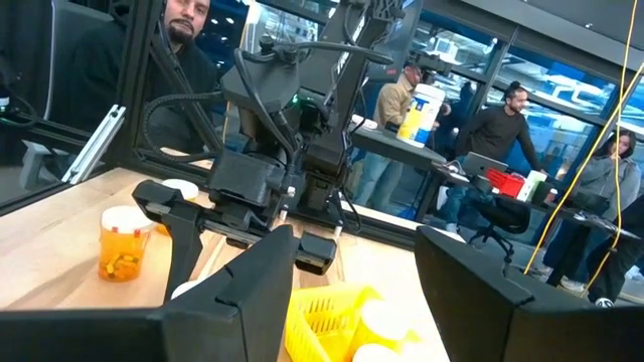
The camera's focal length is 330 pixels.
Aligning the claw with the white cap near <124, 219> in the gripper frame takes 21.1 cm to the left and 9.2 cm down.
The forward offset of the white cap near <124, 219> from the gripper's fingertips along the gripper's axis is 18.8 cm.
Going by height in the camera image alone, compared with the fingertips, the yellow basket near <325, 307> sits lower.
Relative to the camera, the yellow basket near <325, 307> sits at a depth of 33.6 cm.
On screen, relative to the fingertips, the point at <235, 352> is lower.
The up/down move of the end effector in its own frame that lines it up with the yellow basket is 18.4 cm down.
